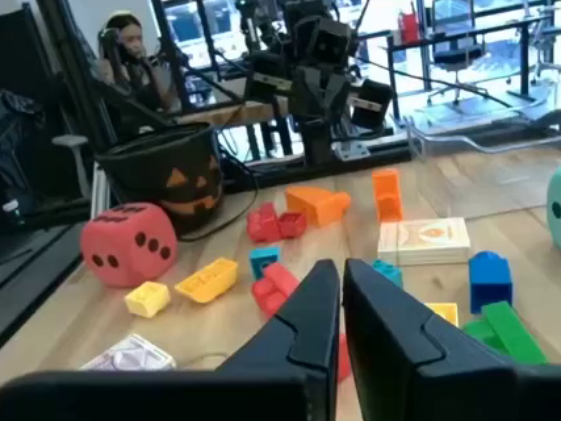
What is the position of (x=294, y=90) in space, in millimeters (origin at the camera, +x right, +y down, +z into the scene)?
(19, -152, 541)

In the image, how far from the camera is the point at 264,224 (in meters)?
0.548

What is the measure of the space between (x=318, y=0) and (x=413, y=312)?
22.74 inches

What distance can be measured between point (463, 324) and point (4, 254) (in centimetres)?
370.5

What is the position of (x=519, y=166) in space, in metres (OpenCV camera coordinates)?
(0.352, -0.065, 0.606)

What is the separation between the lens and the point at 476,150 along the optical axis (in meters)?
0.709

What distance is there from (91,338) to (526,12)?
539.6cm

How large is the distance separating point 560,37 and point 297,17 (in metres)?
5.197

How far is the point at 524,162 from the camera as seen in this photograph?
61.9 cm

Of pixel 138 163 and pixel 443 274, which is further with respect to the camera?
pixel 138 163

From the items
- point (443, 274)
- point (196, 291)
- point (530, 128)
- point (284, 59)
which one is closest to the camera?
point (443, 274)

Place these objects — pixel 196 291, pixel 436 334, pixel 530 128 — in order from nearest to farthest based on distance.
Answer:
pixel 436 334 → pixel 196 291 → pixel 530 128

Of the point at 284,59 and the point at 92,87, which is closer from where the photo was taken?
the point at 284,59

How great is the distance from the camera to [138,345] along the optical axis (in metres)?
0.380

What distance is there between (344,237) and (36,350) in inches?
13.75

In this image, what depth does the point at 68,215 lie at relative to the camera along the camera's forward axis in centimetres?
81.1

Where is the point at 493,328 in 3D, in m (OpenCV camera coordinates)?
(0.147, 0.081, 0.286)

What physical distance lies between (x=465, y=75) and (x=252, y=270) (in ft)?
16.294

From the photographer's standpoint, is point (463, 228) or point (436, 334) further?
point (463, 228)

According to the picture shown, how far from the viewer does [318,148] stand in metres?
0.732

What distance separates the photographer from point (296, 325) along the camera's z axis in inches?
2.79

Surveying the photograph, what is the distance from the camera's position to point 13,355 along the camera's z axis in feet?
1.438

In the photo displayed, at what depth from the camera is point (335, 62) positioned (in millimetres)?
549
